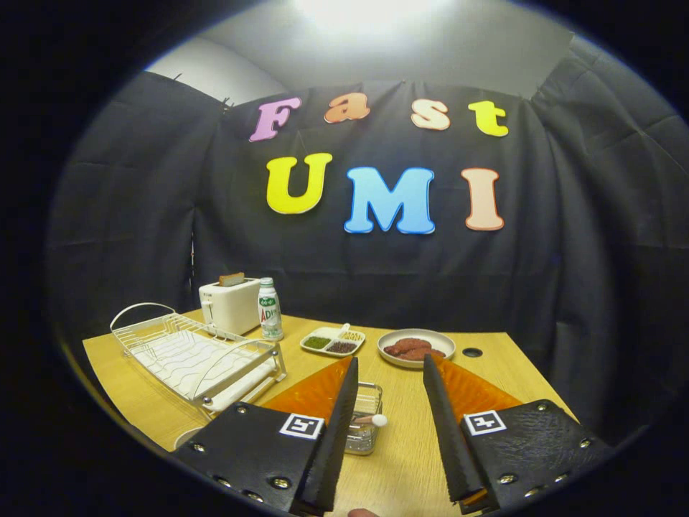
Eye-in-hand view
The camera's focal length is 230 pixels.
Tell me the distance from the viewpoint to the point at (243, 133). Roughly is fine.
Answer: around 100 cm
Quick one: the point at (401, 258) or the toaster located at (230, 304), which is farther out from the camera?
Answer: the point at (401, 258)
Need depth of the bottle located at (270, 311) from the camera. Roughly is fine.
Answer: around 60 cm
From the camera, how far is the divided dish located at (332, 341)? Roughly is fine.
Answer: around 60 cm
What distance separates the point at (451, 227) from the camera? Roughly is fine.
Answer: around 80 cm
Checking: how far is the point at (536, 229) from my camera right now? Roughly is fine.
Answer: around 67 cm
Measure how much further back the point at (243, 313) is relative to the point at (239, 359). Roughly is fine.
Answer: around 18 cm
